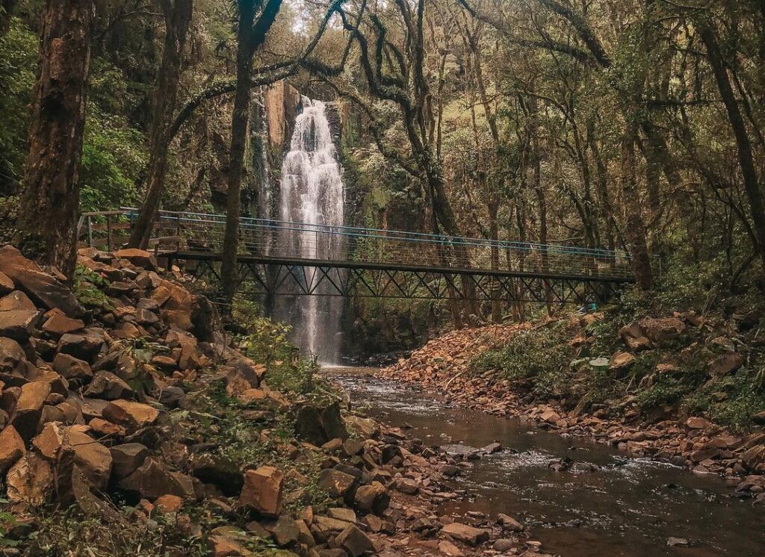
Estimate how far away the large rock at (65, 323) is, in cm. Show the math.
Edge pixels: (45, 314), (82, 330)
Real size ≈ 34.4 cm
Size in the image = √((82 − 45)² + (330 − 314)²) = 40 px
Focal length ≈ 580 px
Distance = focal length × real size ÷ size in the image = 580 × 34.4 ÷ 40 = 498.8 cm
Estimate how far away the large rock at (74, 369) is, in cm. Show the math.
Edge pixels: (52, 361), (92, 377)
Real size ≈ 34.4 cm
Size in the image = √((92 − 52)² + (377 − 361)²) = 43 px
Distance = focal length × real size ÷ size in the image = 580 × 34.4 ÷ 43 = 464.0 cm
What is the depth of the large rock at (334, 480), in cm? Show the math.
Edge pixels: (319, 476), (352, 488)
Real size ≈ 33.4 cm
Size in the image = √((352 − 319)² + (488 − 476)²) = 35 px
Distance = focal length × real size ÷ size in the image = 580 × 33.4 ÷ 35 = 553.5 cm
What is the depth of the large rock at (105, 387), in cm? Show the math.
Edge pixels: (85, 388), (133, 395)
Real size ≈ 39.1 cm
Size in the image = √((133 − 85)² + (395 − 388)²) = 49 px
Distance = focal length × real size ÷ size in the image = 580 × 39.1 ÷ 49 = 462.8 cm
